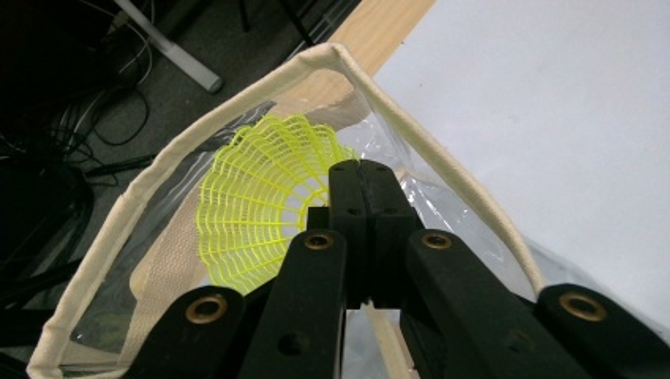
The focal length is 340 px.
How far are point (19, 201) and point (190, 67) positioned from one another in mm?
759

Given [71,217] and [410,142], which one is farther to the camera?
[71,217]

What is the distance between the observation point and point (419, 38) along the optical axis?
36.3 centimetres

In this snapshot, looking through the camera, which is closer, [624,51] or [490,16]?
[624,51]

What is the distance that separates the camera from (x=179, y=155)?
0.155 m

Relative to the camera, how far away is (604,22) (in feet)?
1.025

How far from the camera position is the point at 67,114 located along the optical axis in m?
1.538

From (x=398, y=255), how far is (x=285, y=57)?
1322 mm

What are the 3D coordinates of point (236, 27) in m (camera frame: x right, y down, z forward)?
(-0.412, -0.676, 1.422)

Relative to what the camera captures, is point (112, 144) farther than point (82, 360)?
Yes

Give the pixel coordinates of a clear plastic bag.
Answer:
[138,196]

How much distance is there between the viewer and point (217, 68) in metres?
1.374

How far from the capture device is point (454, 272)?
6.5cm

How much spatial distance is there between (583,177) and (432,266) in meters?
0.276

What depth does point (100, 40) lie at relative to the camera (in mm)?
1502

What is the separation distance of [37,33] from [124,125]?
0.391 meters

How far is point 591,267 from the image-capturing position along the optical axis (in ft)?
0.825

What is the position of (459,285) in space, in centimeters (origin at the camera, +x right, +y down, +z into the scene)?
(2.2, 1.7, 6.2)
